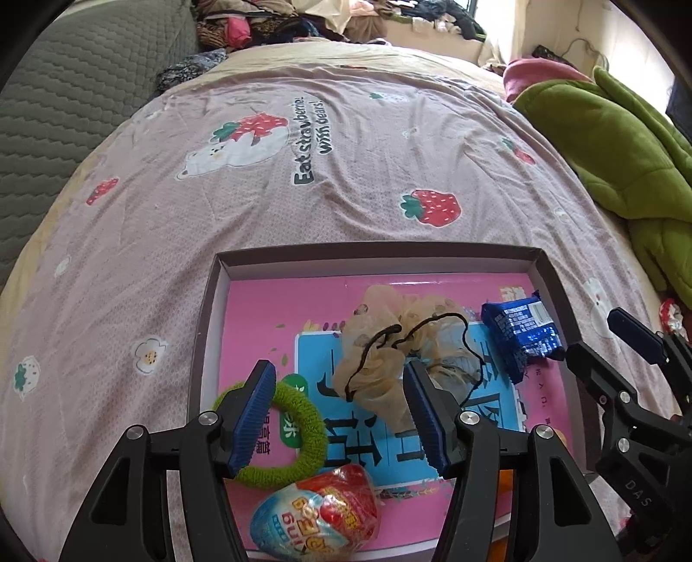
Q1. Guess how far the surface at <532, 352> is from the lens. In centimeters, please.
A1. The depth is 15.7 centimeters.

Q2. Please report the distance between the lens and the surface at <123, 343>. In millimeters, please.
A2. 171 millimeters.

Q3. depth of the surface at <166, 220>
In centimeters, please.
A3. Roughly 23.9 centimeters from the viewpoint.

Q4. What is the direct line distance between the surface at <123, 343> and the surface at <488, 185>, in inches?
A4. I'd say 17.3 inches.

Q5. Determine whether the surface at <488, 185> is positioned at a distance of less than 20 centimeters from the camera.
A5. nope

